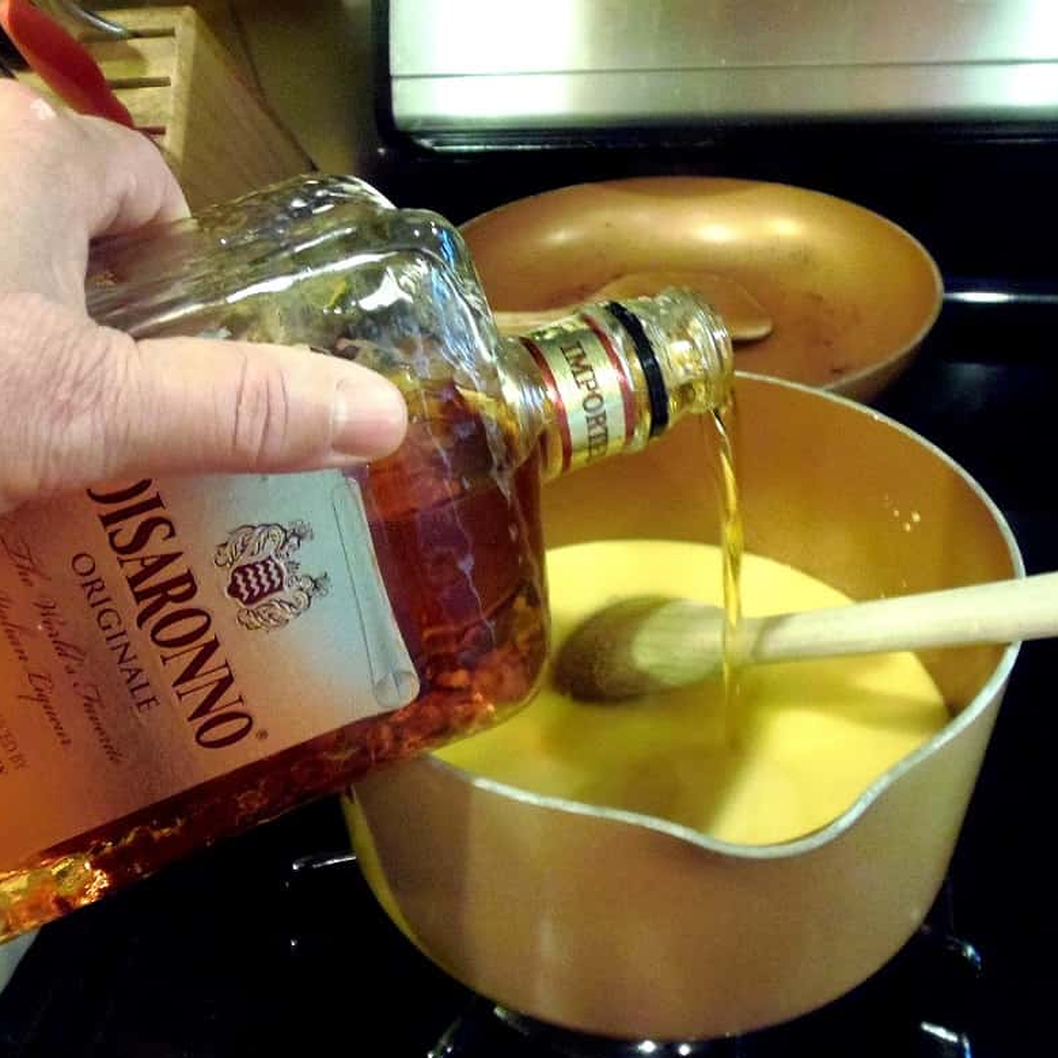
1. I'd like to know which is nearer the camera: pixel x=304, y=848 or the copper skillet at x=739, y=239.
Pixel x=304, y=848.
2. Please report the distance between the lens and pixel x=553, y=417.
Somewhere near 41.4 cm.
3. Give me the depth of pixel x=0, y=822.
It's 38.9 cm away.
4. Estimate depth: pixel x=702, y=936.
It's roughly 39.6 cm from the lens.
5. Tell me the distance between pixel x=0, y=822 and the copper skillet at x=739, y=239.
Straight line: 42.4 cm.
